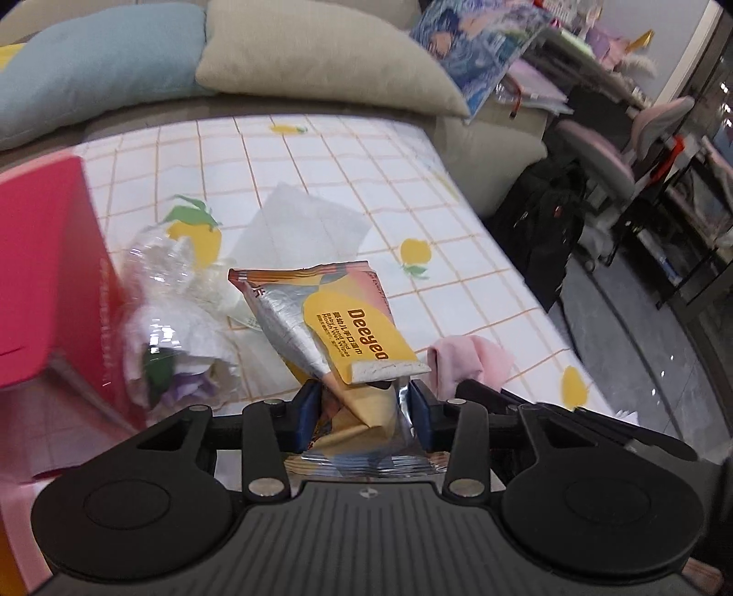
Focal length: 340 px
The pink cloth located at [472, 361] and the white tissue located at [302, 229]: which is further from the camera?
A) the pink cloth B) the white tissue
B
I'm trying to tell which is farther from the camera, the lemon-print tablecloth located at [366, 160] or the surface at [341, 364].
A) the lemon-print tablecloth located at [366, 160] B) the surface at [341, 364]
A
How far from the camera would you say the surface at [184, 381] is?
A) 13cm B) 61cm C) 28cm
A
